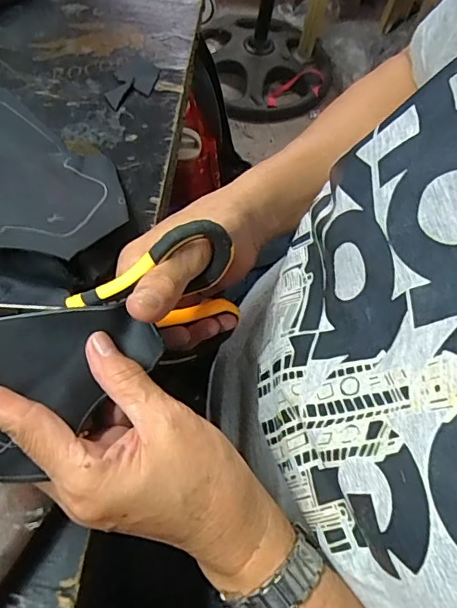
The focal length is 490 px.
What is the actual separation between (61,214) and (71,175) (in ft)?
0.204

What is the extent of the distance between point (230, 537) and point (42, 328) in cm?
13.4

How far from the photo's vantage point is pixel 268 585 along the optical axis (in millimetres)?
228

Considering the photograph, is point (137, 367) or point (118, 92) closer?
point (137, 367)

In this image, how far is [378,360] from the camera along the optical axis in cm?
21.4

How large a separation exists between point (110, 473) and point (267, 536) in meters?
0.079

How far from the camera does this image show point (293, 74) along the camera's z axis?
151.2cm

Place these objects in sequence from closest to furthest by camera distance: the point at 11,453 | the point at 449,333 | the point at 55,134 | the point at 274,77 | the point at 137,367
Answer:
the point at 449,333
the point at 11,453
the point at 137,367
the point at 55,134
the point at 274,77

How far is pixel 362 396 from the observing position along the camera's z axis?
211mm

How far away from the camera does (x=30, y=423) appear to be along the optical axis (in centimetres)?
20.8

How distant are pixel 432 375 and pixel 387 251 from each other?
0.059 meters

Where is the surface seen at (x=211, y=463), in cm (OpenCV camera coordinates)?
(-0.9, 7.2, 22.9)

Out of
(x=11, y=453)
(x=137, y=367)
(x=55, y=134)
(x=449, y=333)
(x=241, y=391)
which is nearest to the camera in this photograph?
(x=449, y=333)

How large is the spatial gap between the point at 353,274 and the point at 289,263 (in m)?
0.075

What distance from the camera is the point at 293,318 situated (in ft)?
0.917

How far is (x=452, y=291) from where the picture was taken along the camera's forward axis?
0.638 feet

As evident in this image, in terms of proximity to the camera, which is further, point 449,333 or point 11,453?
point 11,453

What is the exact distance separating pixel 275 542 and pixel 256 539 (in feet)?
0.033

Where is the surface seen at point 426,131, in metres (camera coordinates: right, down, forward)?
(0.083, -0.073, 0.211)

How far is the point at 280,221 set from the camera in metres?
0.323

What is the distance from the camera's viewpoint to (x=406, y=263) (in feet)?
0.694

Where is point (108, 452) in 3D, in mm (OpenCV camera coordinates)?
(-53, 65, 217)

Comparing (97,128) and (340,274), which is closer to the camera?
(340,274)
